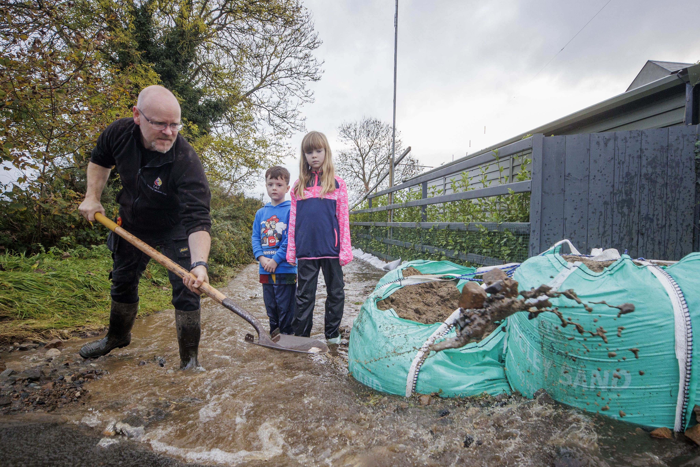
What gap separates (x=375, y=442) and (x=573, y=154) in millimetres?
3001

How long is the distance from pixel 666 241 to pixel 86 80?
5904 mm

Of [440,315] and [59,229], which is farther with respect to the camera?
[59,229]

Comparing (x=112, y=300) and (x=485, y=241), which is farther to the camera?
(x=485, y=241)

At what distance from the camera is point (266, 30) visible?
12898 mm

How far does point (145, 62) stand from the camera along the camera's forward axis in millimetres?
9555

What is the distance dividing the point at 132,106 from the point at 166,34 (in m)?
6.07

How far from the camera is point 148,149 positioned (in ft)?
7.27

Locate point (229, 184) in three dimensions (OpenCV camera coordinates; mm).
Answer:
(-4480, -1841, 13758)

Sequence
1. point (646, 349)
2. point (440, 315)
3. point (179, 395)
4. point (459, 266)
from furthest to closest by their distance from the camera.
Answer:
point (459, 266)
point (440, 315)
point (179, 395)
point (646, 349)

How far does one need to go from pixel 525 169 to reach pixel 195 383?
3930 millimetres

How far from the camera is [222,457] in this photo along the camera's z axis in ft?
4.50

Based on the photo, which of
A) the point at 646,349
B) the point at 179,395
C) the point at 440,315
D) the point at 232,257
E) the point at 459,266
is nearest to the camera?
the point at 646,349

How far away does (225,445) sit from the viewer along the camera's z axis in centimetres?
145

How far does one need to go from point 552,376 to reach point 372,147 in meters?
24.4

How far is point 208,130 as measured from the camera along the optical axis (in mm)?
12406

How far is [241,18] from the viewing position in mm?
12578

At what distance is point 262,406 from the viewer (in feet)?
5.83

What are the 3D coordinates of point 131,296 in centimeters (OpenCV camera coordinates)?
(-149, 43, 252)

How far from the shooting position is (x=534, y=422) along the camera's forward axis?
149cm

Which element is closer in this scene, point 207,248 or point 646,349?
point 646,349

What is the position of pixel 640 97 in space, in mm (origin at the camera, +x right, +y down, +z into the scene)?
(4478, -2086, 5676)

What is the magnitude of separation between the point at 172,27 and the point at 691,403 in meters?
13.7
